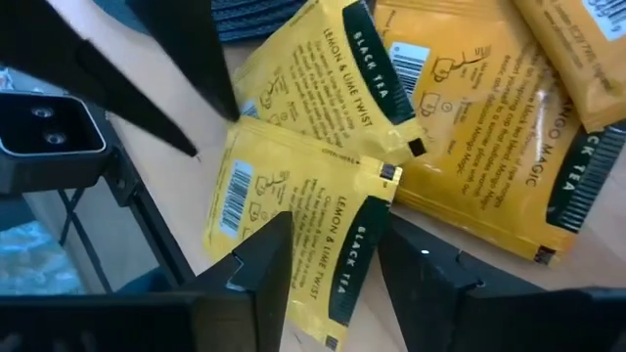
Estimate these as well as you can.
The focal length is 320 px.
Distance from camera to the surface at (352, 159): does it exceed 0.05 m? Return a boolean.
True

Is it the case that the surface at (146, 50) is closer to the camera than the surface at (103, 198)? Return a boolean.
True

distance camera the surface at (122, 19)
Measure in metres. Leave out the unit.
0.167

